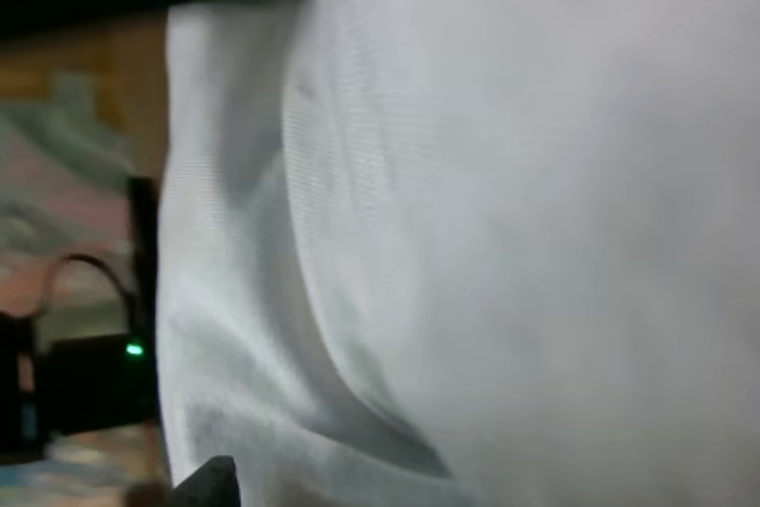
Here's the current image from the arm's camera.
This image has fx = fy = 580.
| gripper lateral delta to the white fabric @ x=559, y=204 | 0.024 meters right |
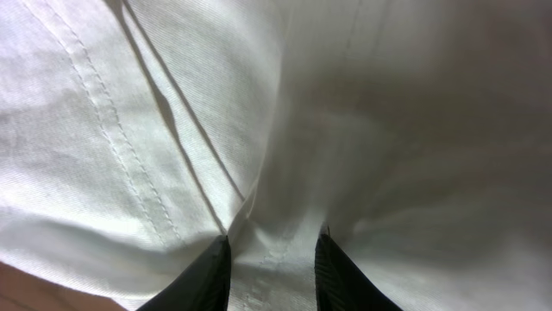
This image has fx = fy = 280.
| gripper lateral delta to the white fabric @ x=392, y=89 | 0.036 meters right |
